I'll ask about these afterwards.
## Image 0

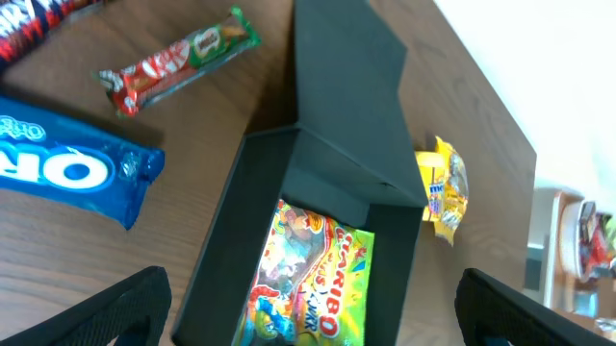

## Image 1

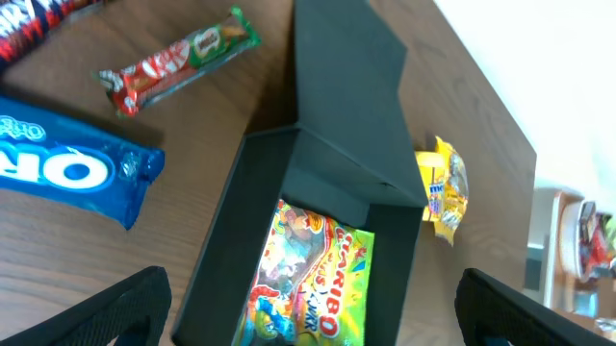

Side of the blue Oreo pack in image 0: left.
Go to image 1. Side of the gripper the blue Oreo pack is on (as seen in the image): left
